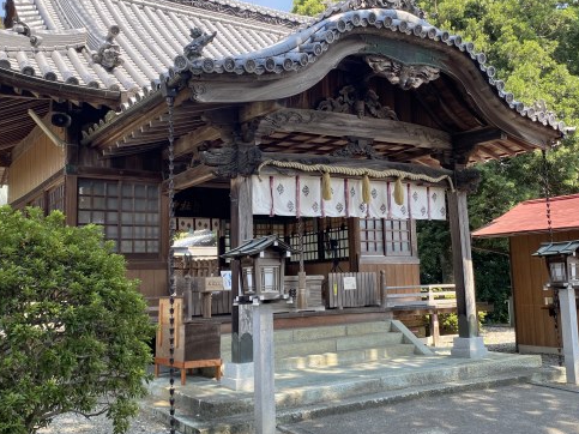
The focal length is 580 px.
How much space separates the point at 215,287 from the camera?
973 cm

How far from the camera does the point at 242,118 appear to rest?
837 cm

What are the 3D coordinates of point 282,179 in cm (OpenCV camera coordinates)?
(-11, -60, 908)

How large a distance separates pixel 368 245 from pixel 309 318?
4405mm

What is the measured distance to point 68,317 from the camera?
173 inches

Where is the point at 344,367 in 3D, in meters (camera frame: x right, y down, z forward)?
(0.92, 2.51, 9.66)

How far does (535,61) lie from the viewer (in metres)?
17.5

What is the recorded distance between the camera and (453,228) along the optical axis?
35.7ft

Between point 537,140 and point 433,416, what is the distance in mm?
5751

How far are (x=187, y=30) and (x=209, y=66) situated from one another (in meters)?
9.18

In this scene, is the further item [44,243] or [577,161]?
[577,161]

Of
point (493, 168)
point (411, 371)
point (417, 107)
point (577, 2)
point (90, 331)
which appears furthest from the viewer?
point (577, 2)

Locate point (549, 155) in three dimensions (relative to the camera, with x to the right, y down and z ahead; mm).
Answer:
(7473, -1774, 16310)

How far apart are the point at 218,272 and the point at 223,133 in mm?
4940

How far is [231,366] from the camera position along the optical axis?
8061 millimetres

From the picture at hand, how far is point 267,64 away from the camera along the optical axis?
25.0 feet

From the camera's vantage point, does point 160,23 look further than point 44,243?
Yes

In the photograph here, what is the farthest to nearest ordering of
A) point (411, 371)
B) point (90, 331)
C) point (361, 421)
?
point (411, 371) > point (361, 421) > point (90, 331)

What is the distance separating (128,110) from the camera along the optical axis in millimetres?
8510

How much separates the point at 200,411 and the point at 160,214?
17.0 ft

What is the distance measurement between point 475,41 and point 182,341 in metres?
14.8

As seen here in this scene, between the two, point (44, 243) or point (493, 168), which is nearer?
point (44, 243)

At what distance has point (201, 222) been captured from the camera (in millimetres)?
15885
